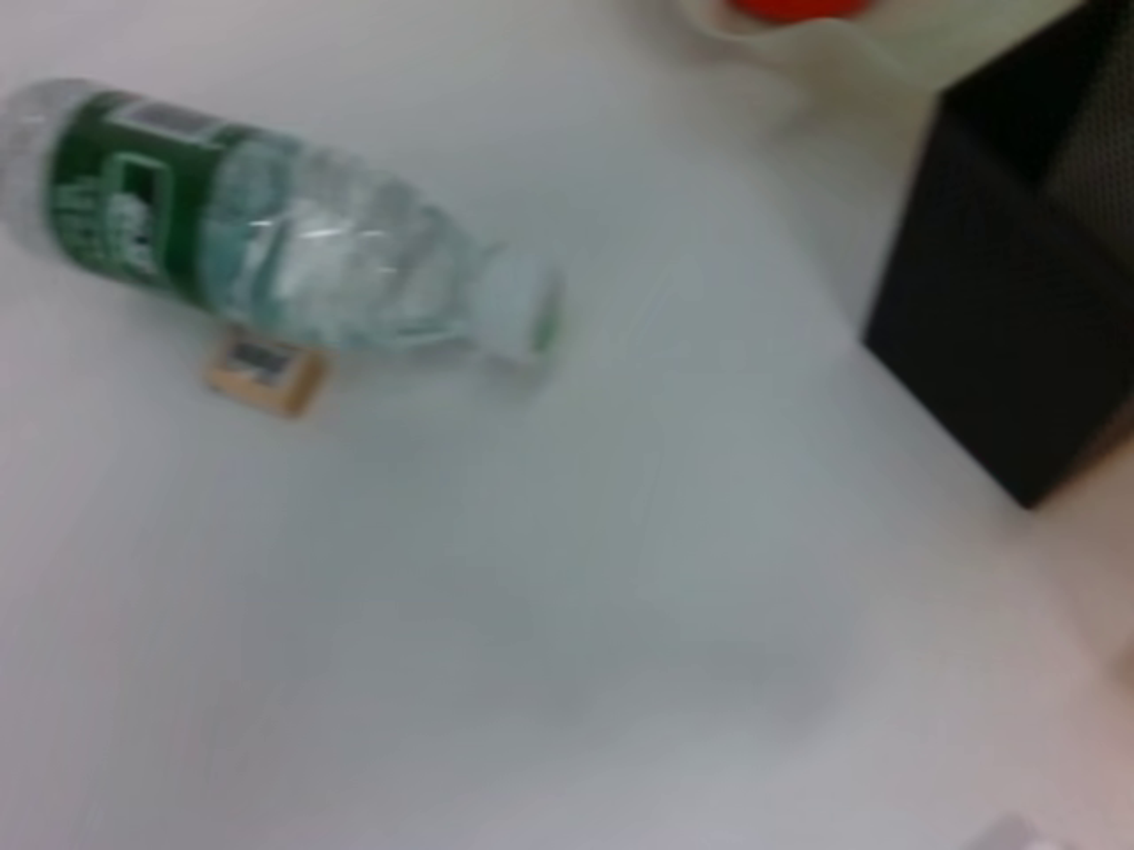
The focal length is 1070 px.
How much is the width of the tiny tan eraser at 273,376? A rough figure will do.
2 cm
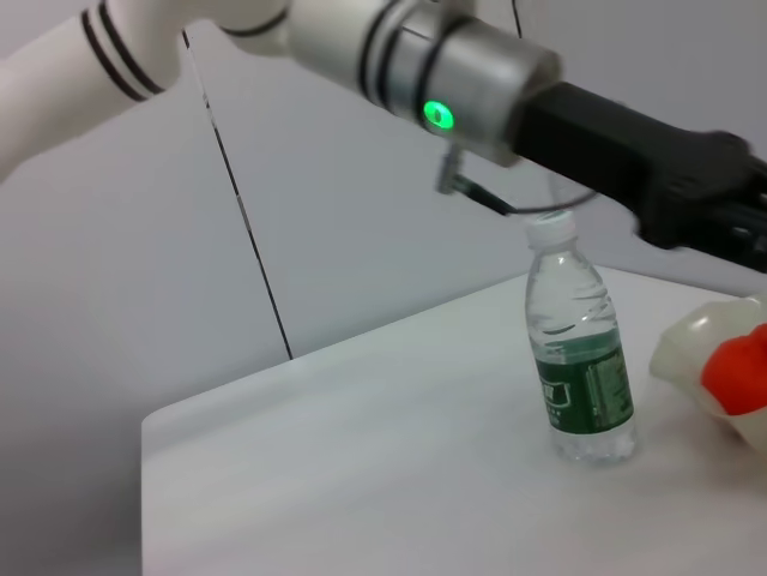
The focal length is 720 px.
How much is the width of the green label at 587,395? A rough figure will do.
6 cm
